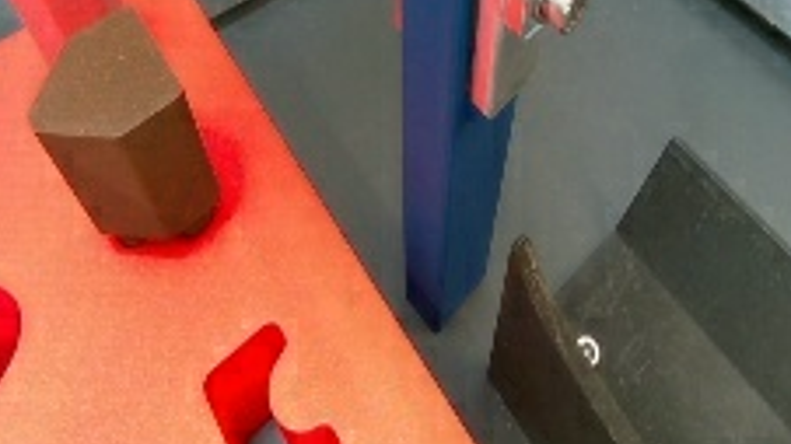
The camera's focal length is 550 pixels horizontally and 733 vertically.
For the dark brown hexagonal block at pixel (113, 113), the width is 4 centimeters.
